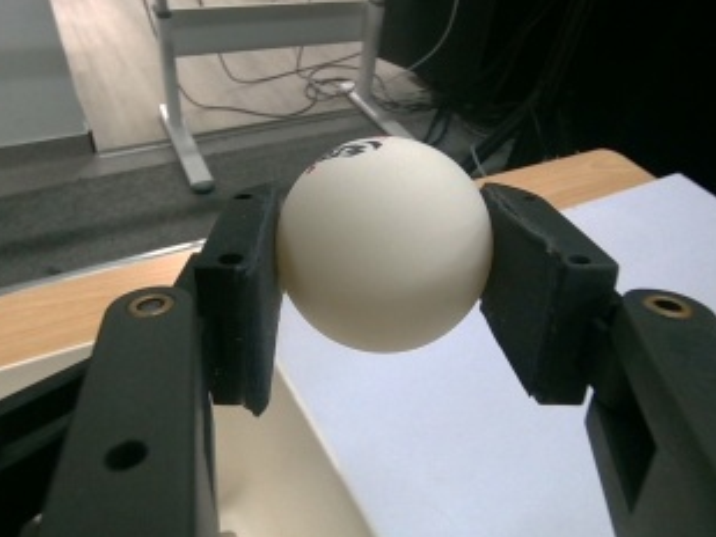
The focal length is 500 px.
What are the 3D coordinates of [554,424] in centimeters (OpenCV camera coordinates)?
(14.0, 11.1, 36.0)

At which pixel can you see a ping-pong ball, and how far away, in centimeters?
(385, 244), 9.5 centimeters

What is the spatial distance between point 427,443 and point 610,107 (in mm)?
1519

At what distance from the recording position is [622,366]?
0.248 feet

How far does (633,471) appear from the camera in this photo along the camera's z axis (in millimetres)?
71

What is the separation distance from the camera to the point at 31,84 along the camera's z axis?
57.66 inches

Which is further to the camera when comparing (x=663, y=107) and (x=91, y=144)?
(x=91, y=144)

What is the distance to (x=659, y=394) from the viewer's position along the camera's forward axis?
63 millimetres

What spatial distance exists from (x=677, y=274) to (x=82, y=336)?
0.547 meters

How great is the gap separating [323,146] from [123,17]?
5.045ft

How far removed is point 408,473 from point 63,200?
1516 millimetres

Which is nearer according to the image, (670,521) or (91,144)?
(670,521)

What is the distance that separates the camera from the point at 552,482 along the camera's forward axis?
327mm

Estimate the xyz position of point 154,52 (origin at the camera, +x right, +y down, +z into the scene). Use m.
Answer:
(-0.955, -1.013, 2.317)

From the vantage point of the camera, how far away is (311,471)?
0.188 m

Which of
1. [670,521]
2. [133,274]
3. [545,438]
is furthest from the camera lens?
[133,274]

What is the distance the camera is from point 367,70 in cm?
205.1

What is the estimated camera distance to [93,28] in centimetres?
241.3
